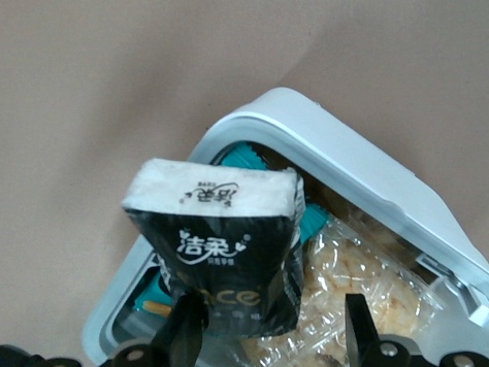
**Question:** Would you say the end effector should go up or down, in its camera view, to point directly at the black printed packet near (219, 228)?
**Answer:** up

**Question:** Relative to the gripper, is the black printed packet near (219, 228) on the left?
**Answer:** yes

